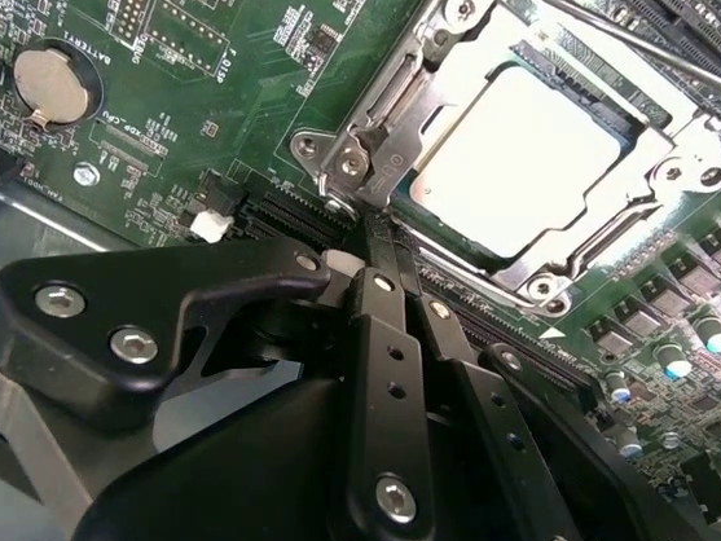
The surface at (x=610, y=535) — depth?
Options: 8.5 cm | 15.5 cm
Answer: 8.5 cm
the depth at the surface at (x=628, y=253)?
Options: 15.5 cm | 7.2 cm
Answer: 15.5 cm
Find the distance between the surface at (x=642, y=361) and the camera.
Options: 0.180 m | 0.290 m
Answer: 0.180 m
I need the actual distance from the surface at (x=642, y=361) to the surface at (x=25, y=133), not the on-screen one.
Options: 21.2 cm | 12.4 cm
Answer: 21.2 cm
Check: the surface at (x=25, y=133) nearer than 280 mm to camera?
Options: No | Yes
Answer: Yes
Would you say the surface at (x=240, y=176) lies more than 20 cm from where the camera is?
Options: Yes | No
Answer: No
